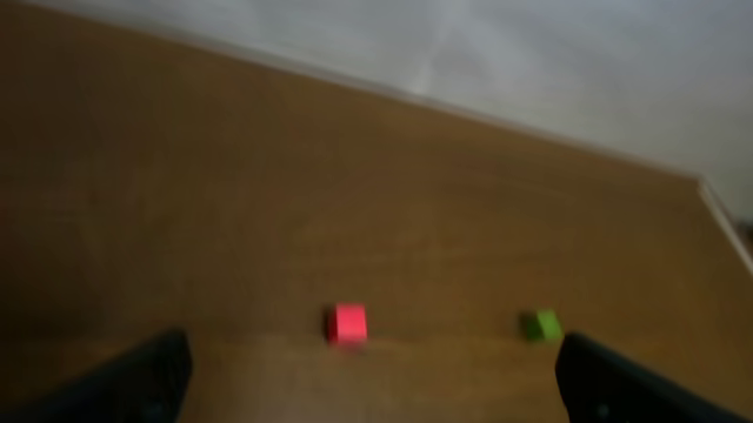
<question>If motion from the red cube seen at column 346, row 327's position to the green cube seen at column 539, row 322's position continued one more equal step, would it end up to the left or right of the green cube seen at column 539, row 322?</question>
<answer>right</answer>
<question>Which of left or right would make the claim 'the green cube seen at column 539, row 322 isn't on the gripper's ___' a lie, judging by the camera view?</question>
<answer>right</answer>
